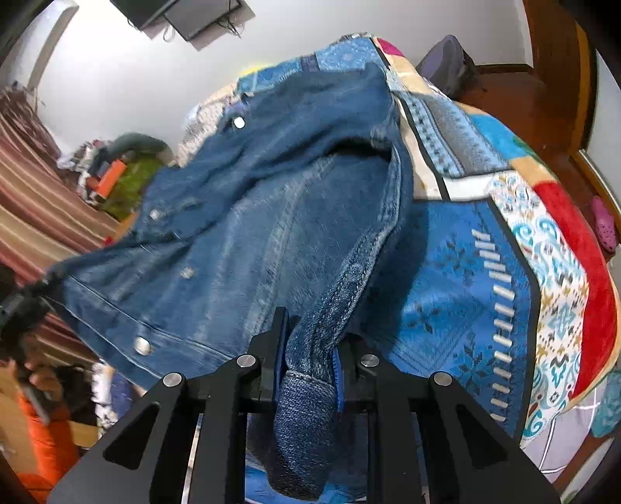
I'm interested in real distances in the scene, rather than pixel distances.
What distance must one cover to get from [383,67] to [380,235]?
64.6 centimetres

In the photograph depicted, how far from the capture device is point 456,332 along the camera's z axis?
94mm

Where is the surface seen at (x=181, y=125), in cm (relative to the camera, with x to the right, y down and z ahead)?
(-85.8, -92.8, 135.1)

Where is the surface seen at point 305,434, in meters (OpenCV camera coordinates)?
(0.001, 0.057, 0.061)

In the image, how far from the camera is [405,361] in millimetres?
98

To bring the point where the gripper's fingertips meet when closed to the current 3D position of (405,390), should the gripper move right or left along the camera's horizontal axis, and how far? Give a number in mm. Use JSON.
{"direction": "right", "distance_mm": 29}

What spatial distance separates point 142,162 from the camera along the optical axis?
136.5cm

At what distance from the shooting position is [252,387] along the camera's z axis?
7.0cm

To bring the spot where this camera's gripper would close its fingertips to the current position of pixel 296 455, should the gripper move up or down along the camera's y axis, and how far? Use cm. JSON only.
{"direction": "down", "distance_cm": 2.6}

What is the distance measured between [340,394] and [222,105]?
2.651 feet

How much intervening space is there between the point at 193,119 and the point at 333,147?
0.674 meters

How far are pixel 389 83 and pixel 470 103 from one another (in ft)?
3.134

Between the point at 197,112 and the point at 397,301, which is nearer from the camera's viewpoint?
the point at 397,301

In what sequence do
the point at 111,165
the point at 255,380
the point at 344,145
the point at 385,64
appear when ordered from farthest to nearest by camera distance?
the point at 111,165 > the point at 385,64 > the point at 344,145 > the point at 255,380

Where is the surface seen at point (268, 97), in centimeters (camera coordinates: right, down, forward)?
(-5.3, -24.2, 30.3)

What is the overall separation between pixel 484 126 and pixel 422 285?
0.204 metres

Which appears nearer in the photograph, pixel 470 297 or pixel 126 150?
pixel 470 297

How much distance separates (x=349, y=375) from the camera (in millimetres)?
71

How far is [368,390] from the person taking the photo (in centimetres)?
6.5

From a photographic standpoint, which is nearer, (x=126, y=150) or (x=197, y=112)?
(x=197, y=112)

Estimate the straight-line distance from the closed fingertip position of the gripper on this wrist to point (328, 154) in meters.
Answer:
0.156

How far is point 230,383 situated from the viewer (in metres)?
0.065

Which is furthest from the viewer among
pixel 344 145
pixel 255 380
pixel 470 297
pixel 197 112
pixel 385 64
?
pixel 197 112

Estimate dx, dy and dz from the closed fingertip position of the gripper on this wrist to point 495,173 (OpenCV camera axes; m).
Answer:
(0.145, -0.100, 0.001)

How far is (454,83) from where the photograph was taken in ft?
2.708

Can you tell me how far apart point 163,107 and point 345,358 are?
1.816m

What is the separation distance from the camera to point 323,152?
20.9 centimetres
